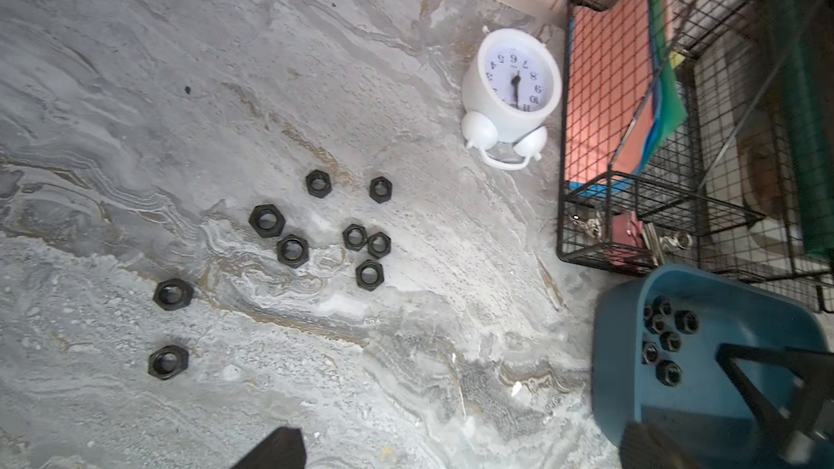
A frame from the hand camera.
Where, right or left, would the teal storage box at (701,414) be in a left-right mirrored copy of the picture? left
To close up the packing gap between the gripper and the white clock at (513,82), which direction should the white clock at (513,82) be pushed, as seen from the camera, right or left? left
